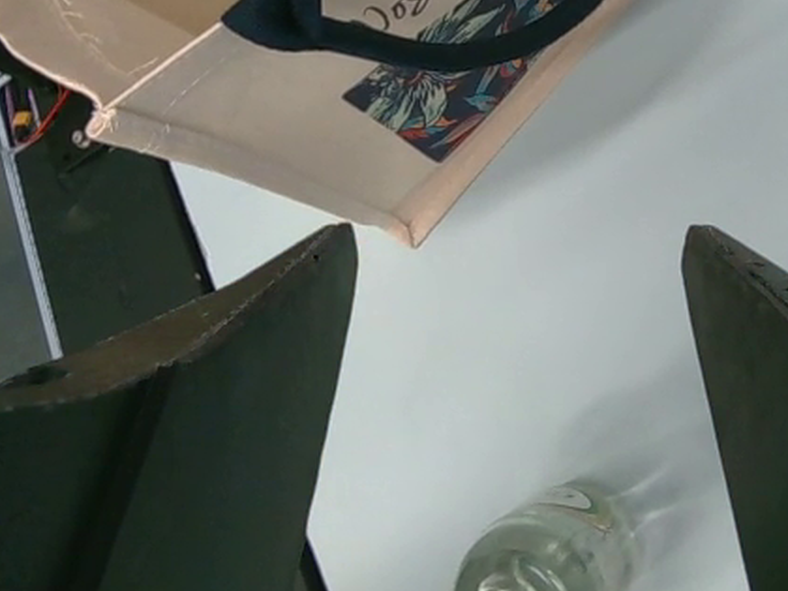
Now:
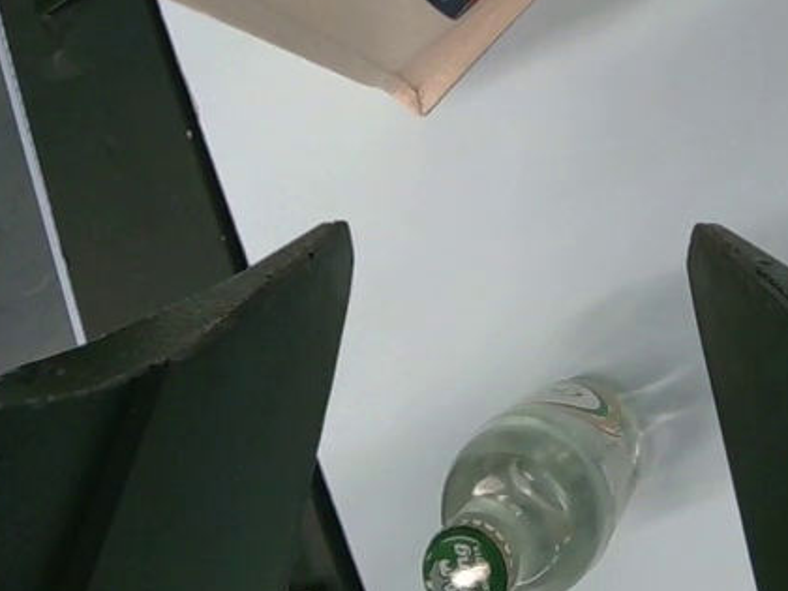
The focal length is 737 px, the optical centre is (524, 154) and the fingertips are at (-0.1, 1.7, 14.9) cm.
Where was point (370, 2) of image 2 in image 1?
[369, 155]
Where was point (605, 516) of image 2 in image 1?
out of view
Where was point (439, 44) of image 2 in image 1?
[427, 183]
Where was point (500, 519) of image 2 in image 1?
out of view
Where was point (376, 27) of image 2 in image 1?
[373, 175]
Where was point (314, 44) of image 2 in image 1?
[323, 194]
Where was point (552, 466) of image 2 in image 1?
[551, 562]
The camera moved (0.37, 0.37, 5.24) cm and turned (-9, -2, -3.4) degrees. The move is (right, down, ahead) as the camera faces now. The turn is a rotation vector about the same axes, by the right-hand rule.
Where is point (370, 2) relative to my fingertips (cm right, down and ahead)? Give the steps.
In image 1: (369, 155)
Lens distortion: small
Without the rotation = (369, 155) rotated by (9, 2, 3.4) degrees = (398, 30)
Parallax in x = 398 - 370 = 28 px
Pixels from centre = 398 - 524 = -126 px
Depth = (focal length · move right - pixels from centre · move ahead) / parallax = (737 · 0.37 - (-126) · 5.24) / 28 = (272.69 - (-660.24)) / 28 = 932.93 / 28 = 33.3 cm
Right of the camera = (x - centre x) · depth / focal length = (370 - 524) · 33.3 / 737 = -7.0 cm
Down from the camera = (y - centre y) · depth / focal length = (2 - 154) · 33.3 / 737 = -6.9 cm
Offset = (right, down, depth) - fingertips = (-7.0, -6.9, 33.3) - (-0.1, 1.7, 14.9) = (-6.9, -8.6, 18.4) cm
If I closed now, would that point be between the fingertips? no
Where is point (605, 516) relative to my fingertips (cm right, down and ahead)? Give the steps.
In image 1: out of view, so can't triangulate
Depth by eye ≈ 26.6 cm
Right of the camera = (x - centre x) · depth / focal length = (605 - 524) · 26.6 / 737 = 2.9 cm
Down from the camera = (y - centre y) · depth / focal length = (516 - 154) · 26.6 / 737 = 13.1 cm
Offset = (right, down, depth) - fingertips = (2.9, 13.1, 26.6) - (-0.1, 1.7, 14.9) = (3.0, 11.4, 11.7) cm
If I closed now, would that point be between the fingertips? no
